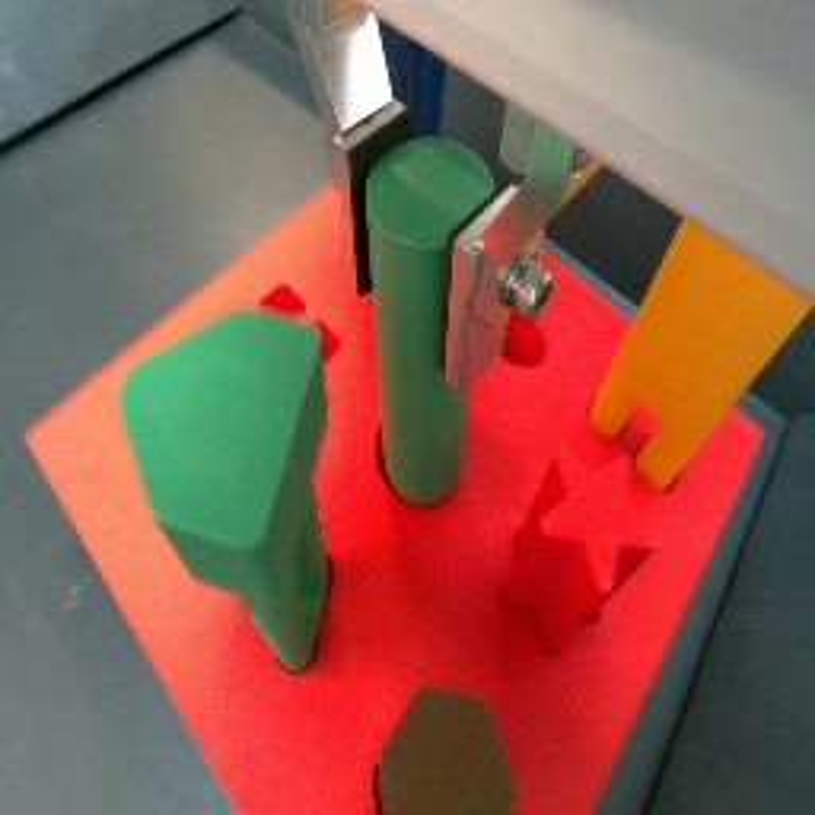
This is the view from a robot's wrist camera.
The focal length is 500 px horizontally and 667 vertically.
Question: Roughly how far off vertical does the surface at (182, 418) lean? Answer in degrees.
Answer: Roughly 88°.

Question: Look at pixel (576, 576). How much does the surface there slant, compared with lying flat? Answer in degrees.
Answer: Roughly 85°.

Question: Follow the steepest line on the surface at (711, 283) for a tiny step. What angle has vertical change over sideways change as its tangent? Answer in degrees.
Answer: Roughly 90°.

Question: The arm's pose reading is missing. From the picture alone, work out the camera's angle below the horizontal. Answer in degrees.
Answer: Roughly 56°.

